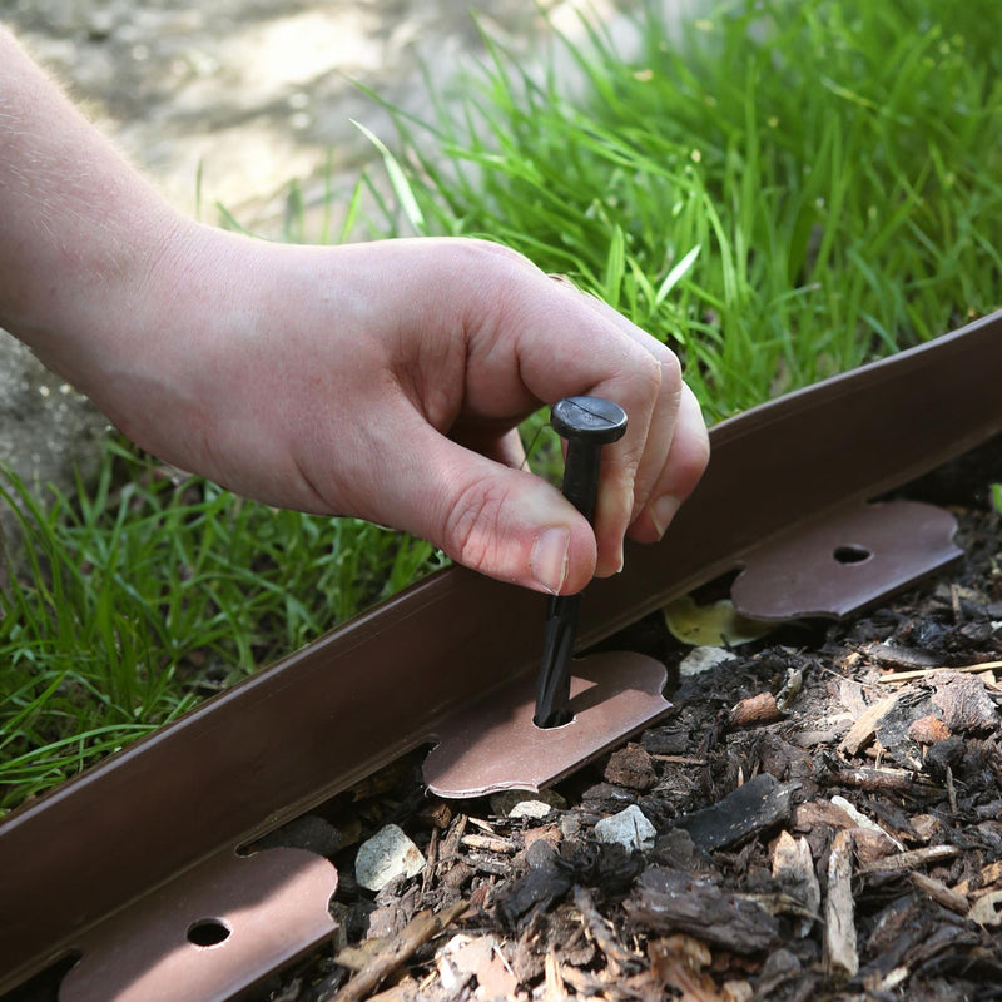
the twig at (911, 859) camera depth: 507 millimeters
the spot at pixel (84, 193) depth value: 564 millimeters
camera range to the small stone at (526, 803): 554 millimeters
depth to the spot at pixel (798, 501): 675 millimeters
distance from camera to the wood chip at (700, 911): 486 millimeters
estimated depth of the black plastic stake: 538 millimeters
point-to-point distance the twig at (911, 859)–the small stone at (526, 803): 118 millimeters
